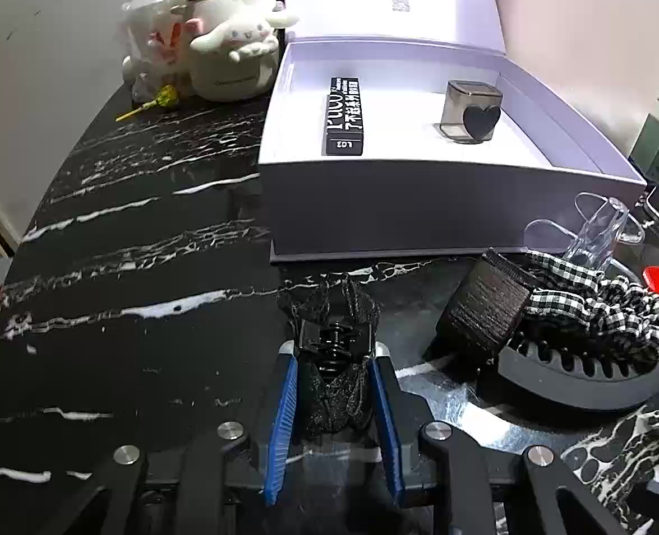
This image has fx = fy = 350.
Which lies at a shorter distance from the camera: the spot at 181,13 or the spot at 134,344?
The spot at 134,344.
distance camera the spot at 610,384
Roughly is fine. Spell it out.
One hundred six millimetres.
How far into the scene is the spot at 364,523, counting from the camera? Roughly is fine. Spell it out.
Ninety-seven millimetres.
